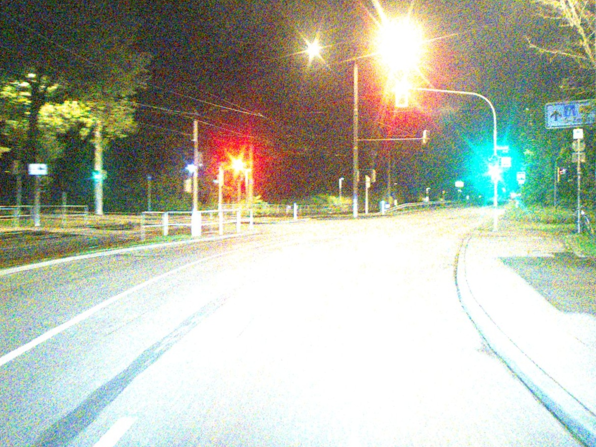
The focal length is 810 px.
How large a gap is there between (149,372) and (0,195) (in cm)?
7102

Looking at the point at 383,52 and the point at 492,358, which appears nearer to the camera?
the point at 492,358

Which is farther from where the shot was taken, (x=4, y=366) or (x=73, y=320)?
(x=73, y=320)

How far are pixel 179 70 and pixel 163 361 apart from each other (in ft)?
212

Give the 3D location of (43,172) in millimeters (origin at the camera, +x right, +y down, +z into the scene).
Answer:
(-12179, -2348, 39122)

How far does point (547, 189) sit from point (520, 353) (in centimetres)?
5126

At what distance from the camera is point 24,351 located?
812 cm

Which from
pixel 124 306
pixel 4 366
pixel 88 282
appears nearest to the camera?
pixel 4 366

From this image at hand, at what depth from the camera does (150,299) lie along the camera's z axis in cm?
1209

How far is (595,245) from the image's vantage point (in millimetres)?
21073

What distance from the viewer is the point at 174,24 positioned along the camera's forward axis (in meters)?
70.1

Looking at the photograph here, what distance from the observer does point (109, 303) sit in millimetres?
11652

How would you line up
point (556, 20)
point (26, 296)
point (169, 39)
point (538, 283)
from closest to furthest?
point (26, 296) < point (538, 283) < point (556, 20) < point (169, 39)

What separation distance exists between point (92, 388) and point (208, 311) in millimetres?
4186

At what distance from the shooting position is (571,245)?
2223 cm

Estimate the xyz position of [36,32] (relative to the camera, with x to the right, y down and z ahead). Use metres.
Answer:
(-13.99, -9.76, 43.62)

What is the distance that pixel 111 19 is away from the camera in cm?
4178

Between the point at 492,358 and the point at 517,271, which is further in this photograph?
the point at 517,271

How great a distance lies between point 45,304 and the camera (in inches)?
451

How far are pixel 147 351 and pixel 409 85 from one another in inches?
1116

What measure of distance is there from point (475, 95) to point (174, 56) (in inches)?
1594

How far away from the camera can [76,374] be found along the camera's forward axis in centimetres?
709

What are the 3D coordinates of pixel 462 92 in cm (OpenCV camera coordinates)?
(701, -529, 3423)
